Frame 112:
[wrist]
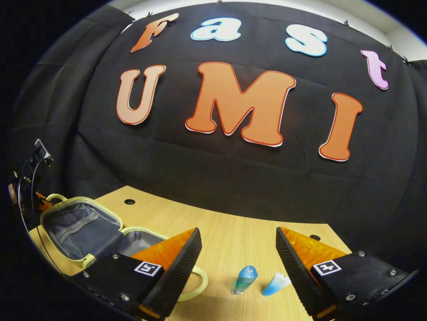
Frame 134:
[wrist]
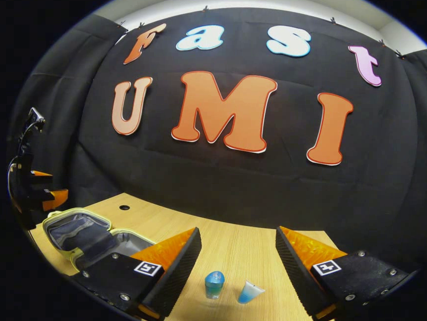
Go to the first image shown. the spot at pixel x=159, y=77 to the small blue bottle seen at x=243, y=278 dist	80.9 cm
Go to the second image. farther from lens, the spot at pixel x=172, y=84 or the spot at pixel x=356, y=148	the spot at pixel x=172, y=84
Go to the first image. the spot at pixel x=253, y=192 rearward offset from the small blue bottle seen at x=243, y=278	38.8 cm
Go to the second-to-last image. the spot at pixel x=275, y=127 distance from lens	52.0 cm
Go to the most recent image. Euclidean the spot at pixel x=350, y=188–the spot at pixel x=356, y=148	20.0 cm
